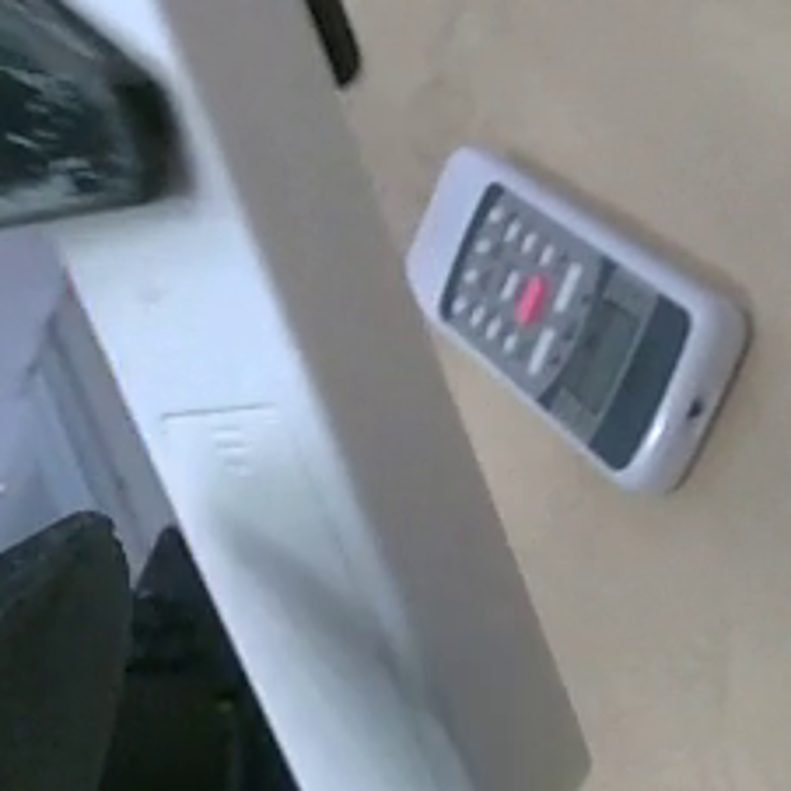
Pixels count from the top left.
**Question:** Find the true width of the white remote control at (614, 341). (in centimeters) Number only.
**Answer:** 5.3

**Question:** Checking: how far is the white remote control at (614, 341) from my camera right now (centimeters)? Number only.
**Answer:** 35.5

